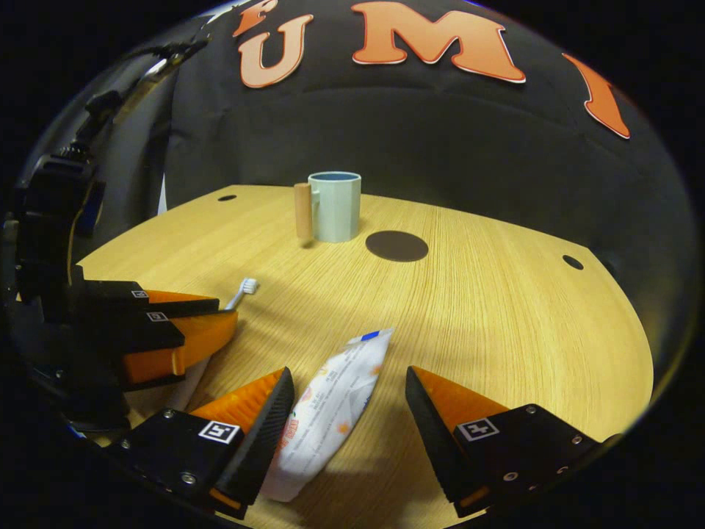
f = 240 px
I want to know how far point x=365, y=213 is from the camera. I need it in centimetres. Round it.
Estimated at 44 centimetres.
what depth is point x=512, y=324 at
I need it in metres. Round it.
That's 0.20 metres.
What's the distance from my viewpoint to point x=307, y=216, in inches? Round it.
I'd say 11 inches.
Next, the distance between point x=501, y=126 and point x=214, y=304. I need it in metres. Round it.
Around 0.55 metres.
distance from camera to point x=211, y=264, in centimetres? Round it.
Somewhere near 28 centimetres.
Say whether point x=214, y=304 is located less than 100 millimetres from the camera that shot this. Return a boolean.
false
